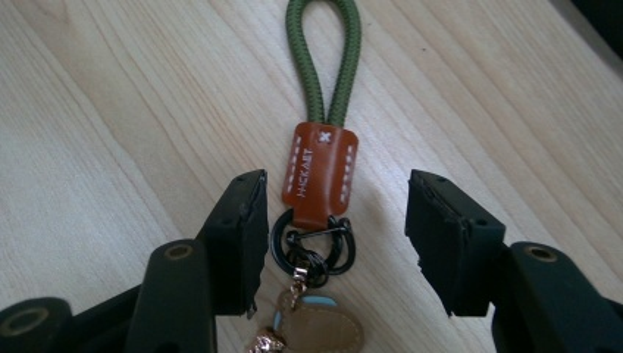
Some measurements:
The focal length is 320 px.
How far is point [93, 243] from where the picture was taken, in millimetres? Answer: Approximately 129 mm.
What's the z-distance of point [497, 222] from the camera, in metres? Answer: Approximately 0.07 m.
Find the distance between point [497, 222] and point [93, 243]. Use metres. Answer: Approximately 0.14 m.
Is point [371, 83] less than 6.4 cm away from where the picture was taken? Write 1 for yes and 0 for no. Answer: 0
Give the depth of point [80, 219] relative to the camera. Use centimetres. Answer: Approximately 13 cm.
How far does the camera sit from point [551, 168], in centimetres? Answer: Approximately 13 cm.
